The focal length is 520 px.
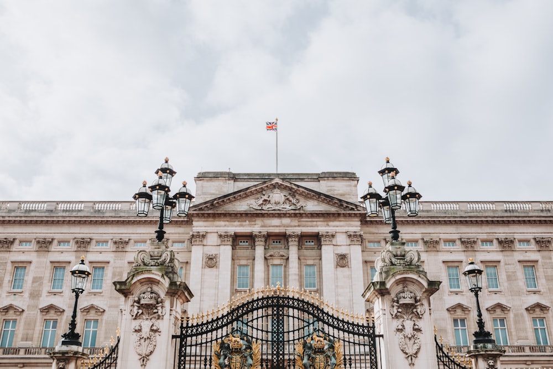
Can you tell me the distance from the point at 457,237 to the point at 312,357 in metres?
34.0

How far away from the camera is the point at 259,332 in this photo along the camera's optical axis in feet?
91.4

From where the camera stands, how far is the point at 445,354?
13.3 m

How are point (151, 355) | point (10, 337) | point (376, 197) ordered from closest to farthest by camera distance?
point (151, 355) < point (376, 197) < point (10, 337)

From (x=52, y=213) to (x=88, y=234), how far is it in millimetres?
3807

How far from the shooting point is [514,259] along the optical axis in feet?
141

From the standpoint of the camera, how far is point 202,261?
136ft

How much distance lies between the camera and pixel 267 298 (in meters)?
13.8

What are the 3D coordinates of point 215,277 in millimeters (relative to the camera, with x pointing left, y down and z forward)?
(4804, 7371, 40875)

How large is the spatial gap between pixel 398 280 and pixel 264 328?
708 inches

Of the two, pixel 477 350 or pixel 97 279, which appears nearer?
pixel 477 350

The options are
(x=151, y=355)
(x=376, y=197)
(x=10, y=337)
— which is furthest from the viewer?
(x=10, y=337)

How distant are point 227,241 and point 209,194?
4.73 meters

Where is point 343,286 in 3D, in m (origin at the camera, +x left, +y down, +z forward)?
(-5.28, 8.00, 40.50)

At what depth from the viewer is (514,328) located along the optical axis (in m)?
40.7

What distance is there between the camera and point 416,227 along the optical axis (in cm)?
4416

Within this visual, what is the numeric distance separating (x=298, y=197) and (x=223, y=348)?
1227 inches

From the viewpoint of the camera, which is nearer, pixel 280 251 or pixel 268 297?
pixel 268 297

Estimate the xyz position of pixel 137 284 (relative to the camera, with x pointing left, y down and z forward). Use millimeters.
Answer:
(3571, 2580, 13281)

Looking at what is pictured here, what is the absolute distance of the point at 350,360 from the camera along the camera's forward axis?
13.0 m

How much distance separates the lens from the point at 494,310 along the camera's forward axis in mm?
41094

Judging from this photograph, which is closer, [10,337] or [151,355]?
[151,355]

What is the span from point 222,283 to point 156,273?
91.7 feet
